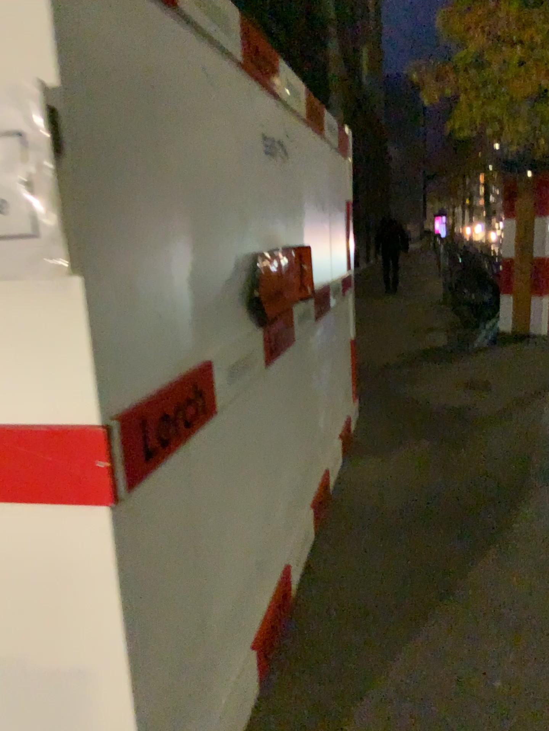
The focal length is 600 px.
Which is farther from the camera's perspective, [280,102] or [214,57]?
[280,102]

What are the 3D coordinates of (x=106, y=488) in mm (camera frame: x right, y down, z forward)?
(-309, 242, 1116)

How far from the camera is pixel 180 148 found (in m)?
1.45

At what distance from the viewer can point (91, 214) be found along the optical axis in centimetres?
104

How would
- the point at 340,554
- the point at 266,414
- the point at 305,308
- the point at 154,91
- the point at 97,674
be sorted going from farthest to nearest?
the point at 305,308 > the point at 340,554 > the point at 266,414 > the point at 154,91 > the point at 97,674

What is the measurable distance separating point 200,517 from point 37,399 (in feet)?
2.08

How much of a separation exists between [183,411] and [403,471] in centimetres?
256

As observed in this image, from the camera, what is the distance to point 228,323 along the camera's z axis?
5.96 feet

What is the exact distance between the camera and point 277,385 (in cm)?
248

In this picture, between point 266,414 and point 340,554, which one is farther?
point 340,554

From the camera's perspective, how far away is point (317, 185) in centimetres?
320

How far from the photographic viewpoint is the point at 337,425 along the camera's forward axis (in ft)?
14.9

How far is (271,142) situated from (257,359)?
0.86 metres

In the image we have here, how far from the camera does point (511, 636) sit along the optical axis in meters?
2.17

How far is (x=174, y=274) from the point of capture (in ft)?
4.55

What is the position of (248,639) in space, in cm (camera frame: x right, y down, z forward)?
(-8, 87, 187)

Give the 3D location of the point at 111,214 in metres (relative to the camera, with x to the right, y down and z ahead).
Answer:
(-0.29, -0.25, 1.07)

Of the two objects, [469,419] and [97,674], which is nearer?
[97,674]

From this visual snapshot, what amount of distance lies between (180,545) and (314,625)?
104cm

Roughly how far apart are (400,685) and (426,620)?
40cm

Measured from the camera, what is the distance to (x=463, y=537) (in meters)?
2.86

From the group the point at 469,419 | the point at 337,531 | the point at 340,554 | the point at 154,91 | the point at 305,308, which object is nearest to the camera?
the point at 154,91

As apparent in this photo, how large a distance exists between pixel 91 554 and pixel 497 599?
72.5 inches
